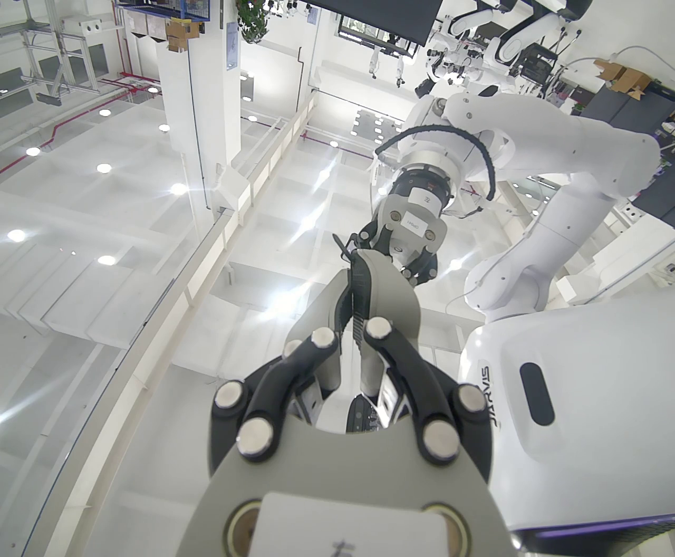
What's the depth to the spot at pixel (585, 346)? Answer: 28.7 centimeters
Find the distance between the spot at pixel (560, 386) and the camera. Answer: 27.8 centimeters
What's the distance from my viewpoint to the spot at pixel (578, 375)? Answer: 27.4 centimeters
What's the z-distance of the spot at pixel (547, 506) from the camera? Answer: 23.7 centimeters
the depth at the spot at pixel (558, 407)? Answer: 26.7 centimeters
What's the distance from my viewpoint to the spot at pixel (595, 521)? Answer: 20.8 centimeters
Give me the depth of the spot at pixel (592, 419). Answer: 24.2 centimeters
